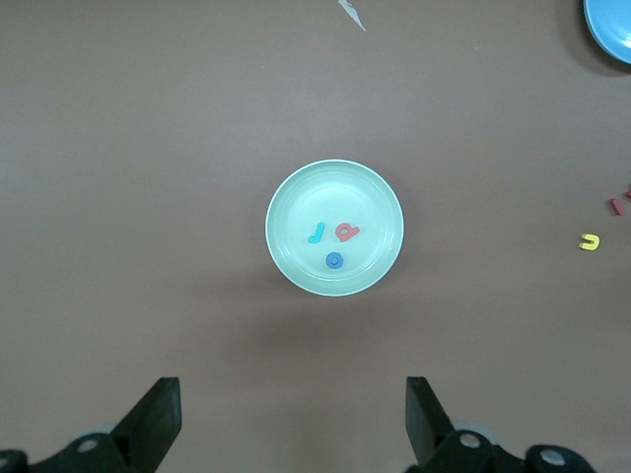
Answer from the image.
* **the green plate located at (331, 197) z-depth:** 559 mm
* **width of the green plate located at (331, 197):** 197 mm
